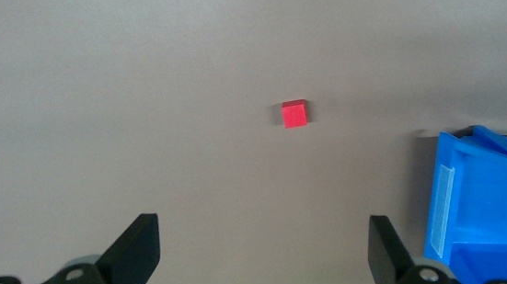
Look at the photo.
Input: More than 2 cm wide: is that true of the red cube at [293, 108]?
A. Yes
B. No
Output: A. Yes
